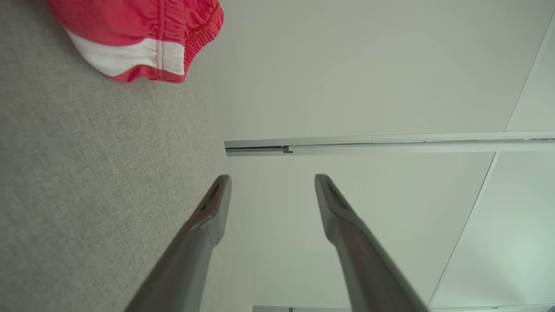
Between point 130,279 and the shorts seen at 138,25, the one lying at greater depth is point 130,279.
Point 328,225 appears at a camera distance of 8.5 cm.
Measured from the camera, the farther of point 57,257 and point 506,281 is point 506,281.
Looking at point 242,153 and point 296,275, what sits nearer the lens is point 242,153.
The Euclidean distance from the shorts seen at 138,25 to point 118,50 measures 1.8 cm.
The image puts point 118,50 at a depth of 11.9 cm.
The Euclidean distance from point 57,257 to point 328,225 measures 14.2 cm.
